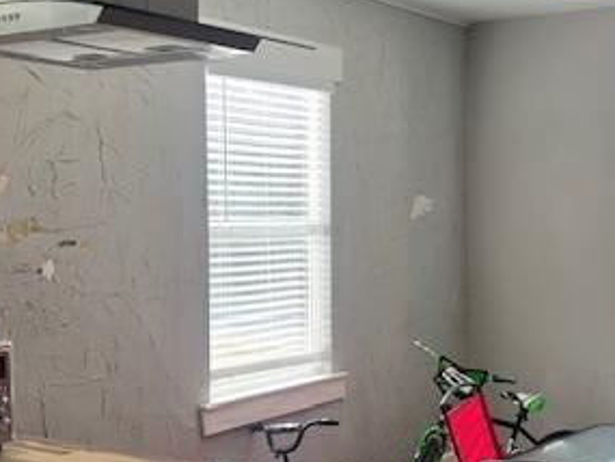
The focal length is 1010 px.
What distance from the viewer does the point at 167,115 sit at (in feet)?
11.8

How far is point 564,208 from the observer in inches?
202

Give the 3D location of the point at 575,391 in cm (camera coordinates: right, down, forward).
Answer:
(137, 82, 511)

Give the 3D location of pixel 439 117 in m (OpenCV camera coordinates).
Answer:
(0.68, -0.58, 5.19)

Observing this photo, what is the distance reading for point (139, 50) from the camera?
1915 millimetres

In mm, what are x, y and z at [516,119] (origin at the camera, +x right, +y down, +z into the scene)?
(1101, -584, 5265)

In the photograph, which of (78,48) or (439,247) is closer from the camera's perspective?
(78,48)

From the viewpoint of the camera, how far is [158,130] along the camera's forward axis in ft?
11.7

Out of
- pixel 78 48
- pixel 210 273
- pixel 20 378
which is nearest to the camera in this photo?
pixel 78 48

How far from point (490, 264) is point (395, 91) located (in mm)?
1163

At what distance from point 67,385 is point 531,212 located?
2.84 meters

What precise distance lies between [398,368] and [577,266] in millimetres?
1078

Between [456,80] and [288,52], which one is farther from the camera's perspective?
[456,80]

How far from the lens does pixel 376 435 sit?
15.5 ft

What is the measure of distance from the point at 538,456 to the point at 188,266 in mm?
1398

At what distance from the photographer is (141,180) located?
11.5ft

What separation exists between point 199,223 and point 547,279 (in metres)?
2.22

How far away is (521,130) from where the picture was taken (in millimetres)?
5253

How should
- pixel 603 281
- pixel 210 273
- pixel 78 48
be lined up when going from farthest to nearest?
pixel 603 281
pixel 210 273
pixel 78 48

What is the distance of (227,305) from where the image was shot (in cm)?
389

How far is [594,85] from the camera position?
500 cm

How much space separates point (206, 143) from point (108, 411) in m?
1.03
